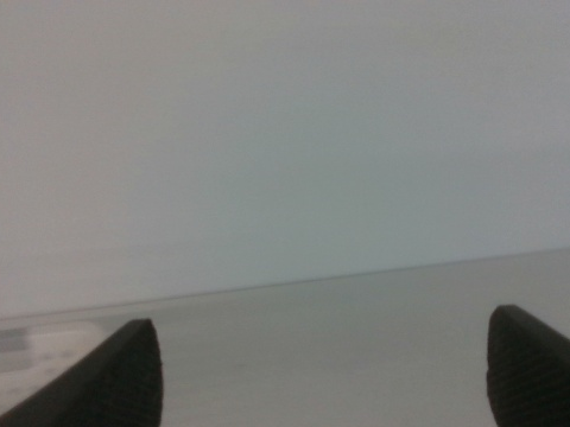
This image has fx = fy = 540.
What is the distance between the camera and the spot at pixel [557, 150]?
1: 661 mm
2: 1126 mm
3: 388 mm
1: 661 mm

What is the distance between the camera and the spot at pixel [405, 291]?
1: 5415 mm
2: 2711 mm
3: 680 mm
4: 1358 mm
3: 680 mm

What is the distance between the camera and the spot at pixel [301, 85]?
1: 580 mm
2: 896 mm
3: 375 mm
1: 580 mm

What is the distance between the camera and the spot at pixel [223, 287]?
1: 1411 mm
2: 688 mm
2: 688 mm

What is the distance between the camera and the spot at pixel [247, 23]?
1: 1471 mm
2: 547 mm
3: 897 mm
2: 547 mm

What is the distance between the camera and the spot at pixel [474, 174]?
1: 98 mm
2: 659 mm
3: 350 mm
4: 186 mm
2: 659 mm

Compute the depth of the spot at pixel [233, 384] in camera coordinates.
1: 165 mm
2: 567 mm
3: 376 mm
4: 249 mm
2: 567 mm

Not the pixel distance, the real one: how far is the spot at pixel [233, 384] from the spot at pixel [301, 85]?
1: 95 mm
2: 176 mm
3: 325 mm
3: 325 mm

